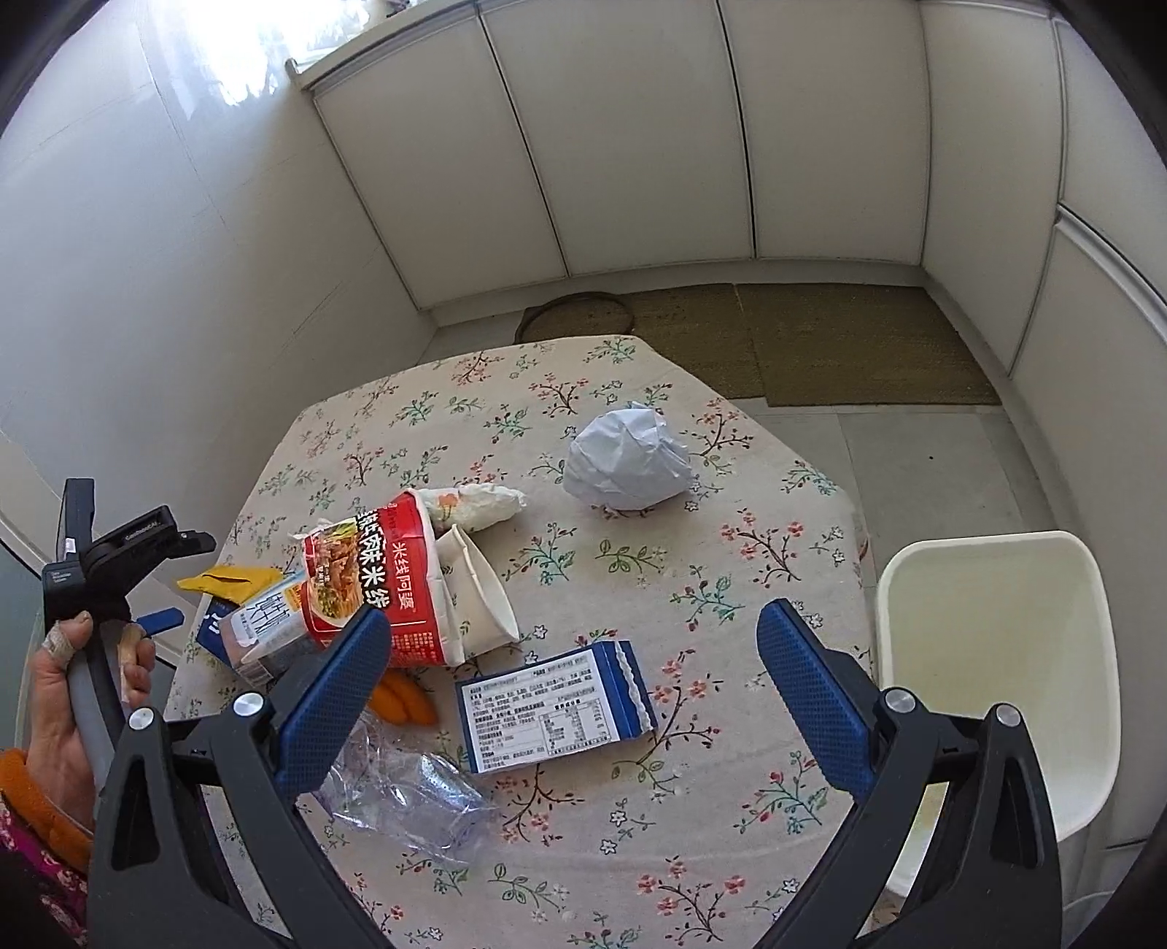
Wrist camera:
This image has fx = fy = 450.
If one sentence says the red noodle cup is not left of centre and another says the red noodle cup is not right of centre, which sentence is correct, the second or the first?
A: the first B: the second
B
Does moving the red noodle cup to the image centre require increasing its x-coordinate?
A: no B: yes
B
